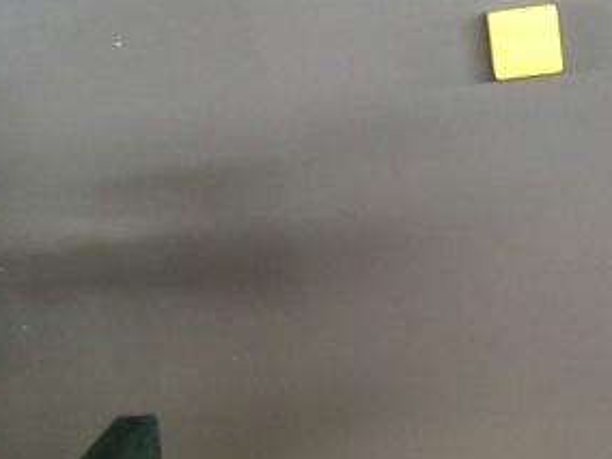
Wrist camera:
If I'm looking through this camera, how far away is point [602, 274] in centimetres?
66.8
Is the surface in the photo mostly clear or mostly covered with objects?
The surface is mostly clear.
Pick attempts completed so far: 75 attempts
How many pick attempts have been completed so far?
75 attempts
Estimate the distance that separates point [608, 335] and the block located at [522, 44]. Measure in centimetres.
25.9
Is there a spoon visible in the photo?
No, there is no spoon visible in the photo.
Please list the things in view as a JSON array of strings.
["yellow block", "dark object at the bottom edge", "grey-brown surface"]
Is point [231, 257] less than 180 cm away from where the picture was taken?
Yes
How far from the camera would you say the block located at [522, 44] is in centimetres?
60.0
